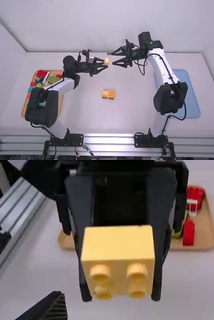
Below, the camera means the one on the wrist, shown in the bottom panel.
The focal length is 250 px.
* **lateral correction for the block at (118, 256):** Left
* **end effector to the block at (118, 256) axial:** 1.9 centimetres
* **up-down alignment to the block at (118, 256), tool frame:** Up by 0.8 centimetres
